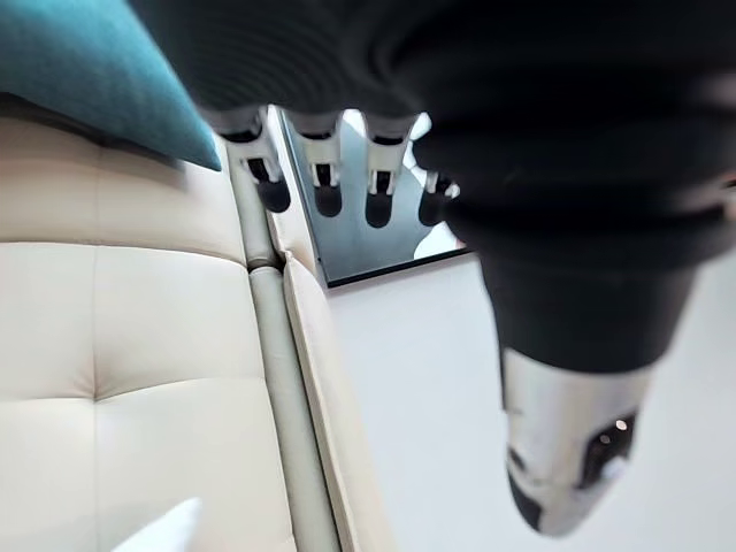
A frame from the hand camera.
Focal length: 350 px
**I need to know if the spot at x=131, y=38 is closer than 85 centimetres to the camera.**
Yes

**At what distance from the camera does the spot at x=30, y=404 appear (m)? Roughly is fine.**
Approximately 0.32 metres

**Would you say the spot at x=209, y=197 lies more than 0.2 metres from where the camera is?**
Yes

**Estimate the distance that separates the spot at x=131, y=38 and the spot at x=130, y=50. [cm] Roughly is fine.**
Approximately 2 centimetres

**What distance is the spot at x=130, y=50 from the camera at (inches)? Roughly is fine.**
Approximately 17 inches

